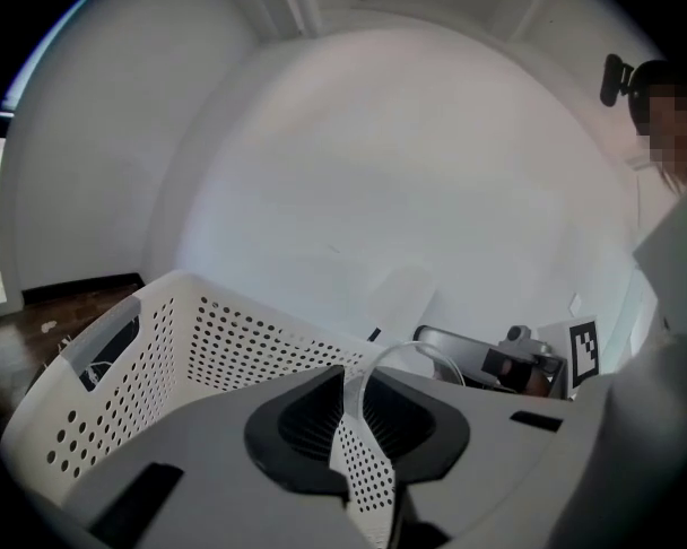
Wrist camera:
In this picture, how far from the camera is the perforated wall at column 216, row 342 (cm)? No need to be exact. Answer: 20 centimeters
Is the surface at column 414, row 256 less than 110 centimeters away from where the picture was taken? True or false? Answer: True
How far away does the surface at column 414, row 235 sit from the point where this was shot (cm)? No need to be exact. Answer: 52 centimeters
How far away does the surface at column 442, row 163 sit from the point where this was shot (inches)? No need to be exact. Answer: 18 inches
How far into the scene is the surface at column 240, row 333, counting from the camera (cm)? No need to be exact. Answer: 21 centimeters
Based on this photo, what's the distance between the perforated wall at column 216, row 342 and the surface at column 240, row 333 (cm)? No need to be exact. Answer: 4 centimeters
